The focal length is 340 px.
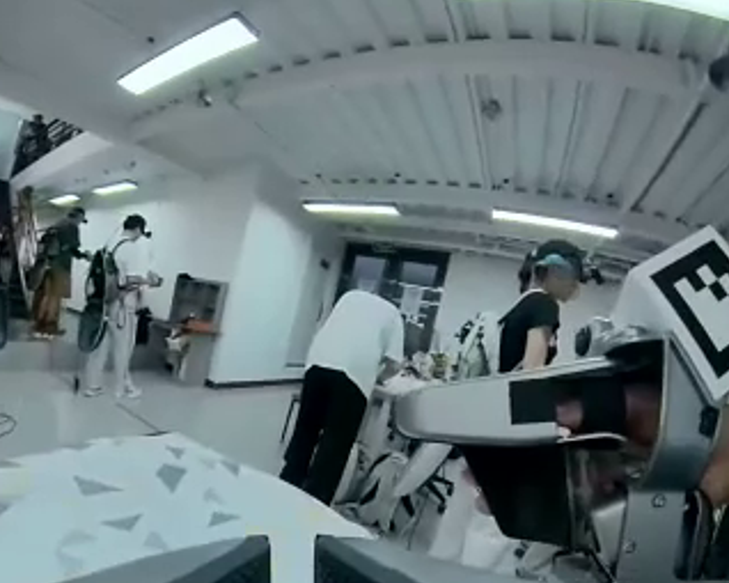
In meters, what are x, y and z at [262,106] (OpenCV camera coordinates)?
(-0.924, -1.848, 3.223)

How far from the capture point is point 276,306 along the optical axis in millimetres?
4824

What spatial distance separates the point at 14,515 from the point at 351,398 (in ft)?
5.18

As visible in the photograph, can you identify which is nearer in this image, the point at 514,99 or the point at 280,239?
the point at 514,99

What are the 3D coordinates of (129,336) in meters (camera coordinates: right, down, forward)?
(-2.141, 0.340, 2.700)

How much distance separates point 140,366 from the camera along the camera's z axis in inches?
153.50

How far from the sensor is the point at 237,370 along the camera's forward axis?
14.021ft

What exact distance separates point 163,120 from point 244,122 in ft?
2.89

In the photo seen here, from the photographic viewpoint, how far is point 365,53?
2400mm

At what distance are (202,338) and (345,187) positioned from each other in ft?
8.86

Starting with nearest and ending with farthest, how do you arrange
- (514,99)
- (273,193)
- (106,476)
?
(106,476)
(514,99)
(273,193)

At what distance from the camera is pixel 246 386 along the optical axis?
4410mm

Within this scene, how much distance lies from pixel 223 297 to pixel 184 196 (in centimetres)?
187.7

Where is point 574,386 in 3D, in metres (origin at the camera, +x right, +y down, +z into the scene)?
(0.099, 0.040, 0.150)

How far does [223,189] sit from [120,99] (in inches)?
68.15

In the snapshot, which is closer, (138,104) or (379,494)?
(379,494)

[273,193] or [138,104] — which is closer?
[138,104]

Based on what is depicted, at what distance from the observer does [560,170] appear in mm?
3300

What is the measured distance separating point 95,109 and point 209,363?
3408 mm

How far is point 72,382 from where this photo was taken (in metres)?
2.62

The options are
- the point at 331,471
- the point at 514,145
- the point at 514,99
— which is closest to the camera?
the point at 331,471

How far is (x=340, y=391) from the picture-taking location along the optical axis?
1.77 metres

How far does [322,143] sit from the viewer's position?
3.83m
